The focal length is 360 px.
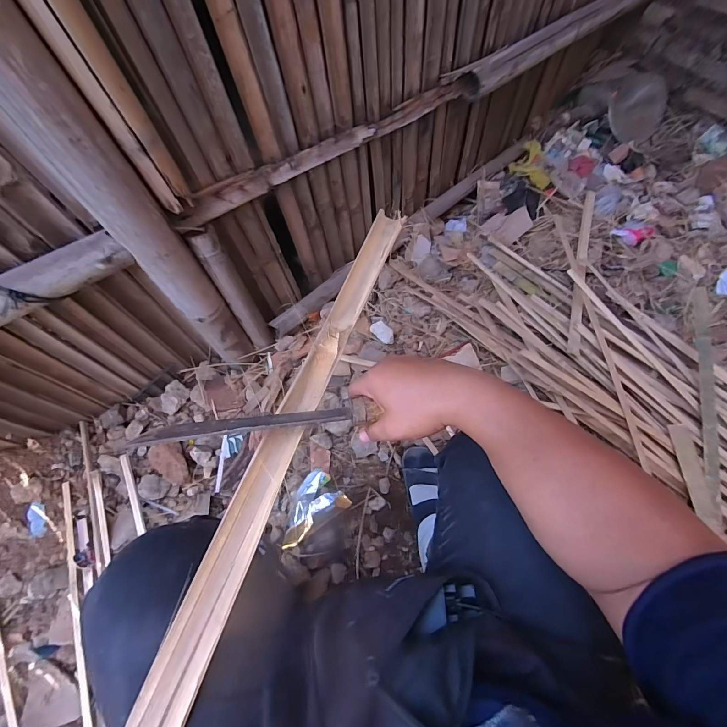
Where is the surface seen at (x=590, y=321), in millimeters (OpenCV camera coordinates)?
(495, -91, 791)

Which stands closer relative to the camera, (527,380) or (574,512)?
(574,512)

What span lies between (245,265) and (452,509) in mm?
579

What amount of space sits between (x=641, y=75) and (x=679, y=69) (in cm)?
12.1

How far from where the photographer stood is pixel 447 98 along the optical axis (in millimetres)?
772

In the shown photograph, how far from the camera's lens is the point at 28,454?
27.26 inches

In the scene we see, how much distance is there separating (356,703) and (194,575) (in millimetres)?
180

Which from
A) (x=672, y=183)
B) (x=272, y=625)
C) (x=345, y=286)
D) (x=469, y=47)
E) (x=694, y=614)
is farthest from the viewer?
(x=672, y=183)

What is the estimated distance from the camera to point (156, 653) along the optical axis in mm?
321

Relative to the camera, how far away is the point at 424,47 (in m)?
0.673

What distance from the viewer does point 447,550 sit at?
395mm

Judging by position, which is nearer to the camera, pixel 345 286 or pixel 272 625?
pixel 272 625

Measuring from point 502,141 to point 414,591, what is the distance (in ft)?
3.877

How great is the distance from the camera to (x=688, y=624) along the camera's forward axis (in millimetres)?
233

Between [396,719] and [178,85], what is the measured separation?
693mm

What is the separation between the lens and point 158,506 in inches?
27.83

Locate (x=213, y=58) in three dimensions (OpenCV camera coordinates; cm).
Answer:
(-19.6, -39.9, 47.4)

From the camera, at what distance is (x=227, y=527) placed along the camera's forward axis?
35.2 cm

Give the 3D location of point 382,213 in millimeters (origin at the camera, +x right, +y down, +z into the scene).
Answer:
(25, -198, 480)

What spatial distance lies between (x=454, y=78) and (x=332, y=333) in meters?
0.666

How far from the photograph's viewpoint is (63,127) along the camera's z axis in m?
0.380

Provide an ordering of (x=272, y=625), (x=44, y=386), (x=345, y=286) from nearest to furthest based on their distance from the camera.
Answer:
(x=272, y=625)
(x=345, y=286)
(x=44, y=386)
